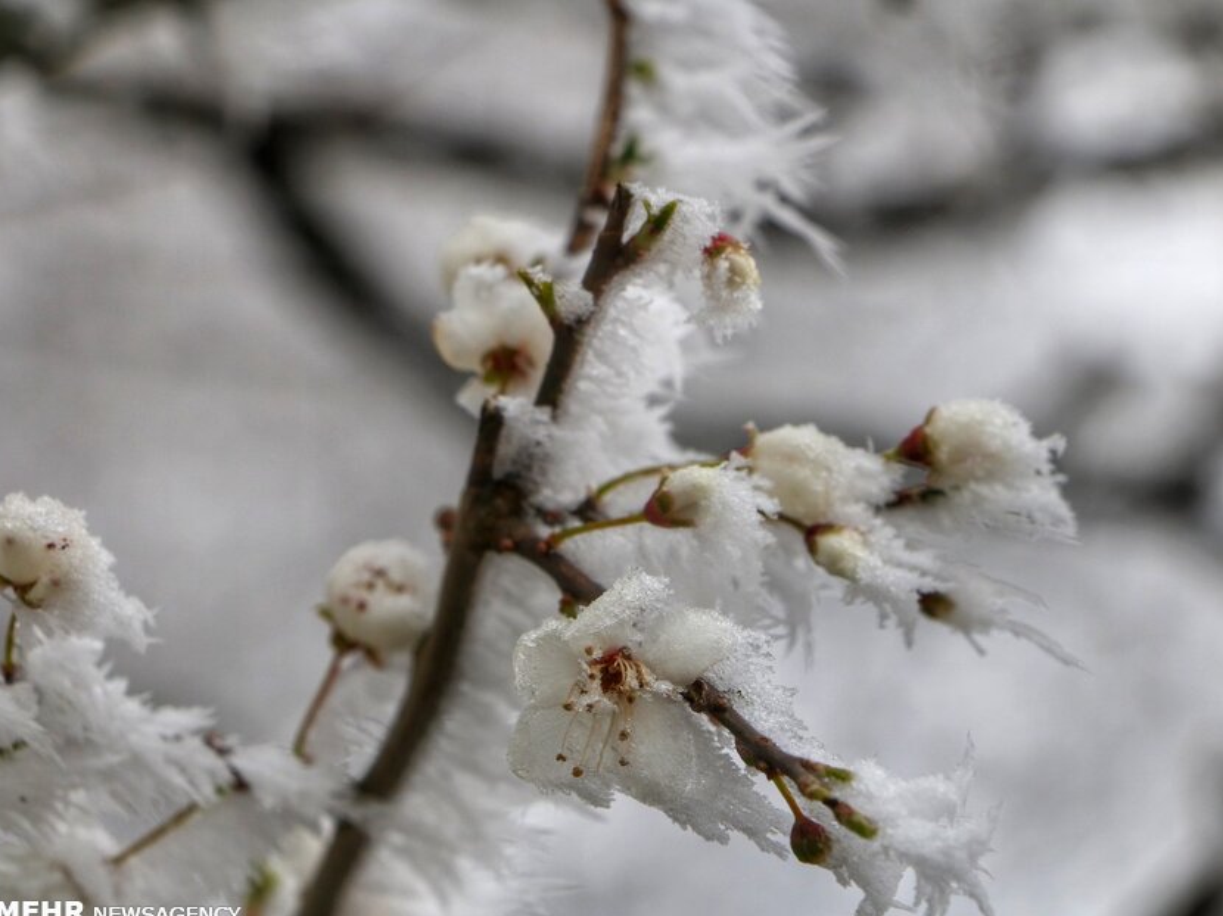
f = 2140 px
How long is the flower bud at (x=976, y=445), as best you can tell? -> about 1.2 cm
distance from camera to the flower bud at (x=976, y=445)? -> about 17.3 cm
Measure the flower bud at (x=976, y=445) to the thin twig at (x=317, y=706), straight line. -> about 6.7 cm
